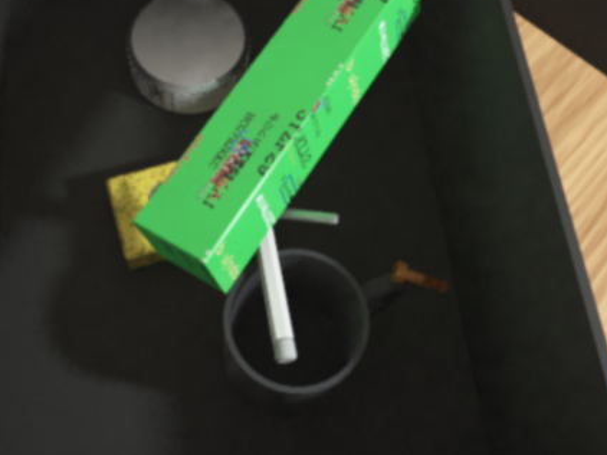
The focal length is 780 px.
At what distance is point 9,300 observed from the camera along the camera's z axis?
0.48 m

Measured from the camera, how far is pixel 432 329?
0.50 metres

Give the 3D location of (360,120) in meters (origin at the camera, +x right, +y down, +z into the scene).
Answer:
(0.040, -0.076, 0.548)

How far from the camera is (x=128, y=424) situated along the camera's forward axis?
0.46 meters

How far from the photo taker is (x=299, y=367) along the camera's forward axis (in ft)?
1.57

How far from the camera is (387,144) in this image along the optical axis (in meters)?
0.54

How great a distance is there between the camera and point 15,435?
45.4cm

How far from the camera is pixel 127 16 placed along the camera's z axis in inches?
22.18

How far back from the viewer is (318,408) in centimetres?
47.4

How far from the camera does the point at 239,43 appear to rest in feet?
1.71
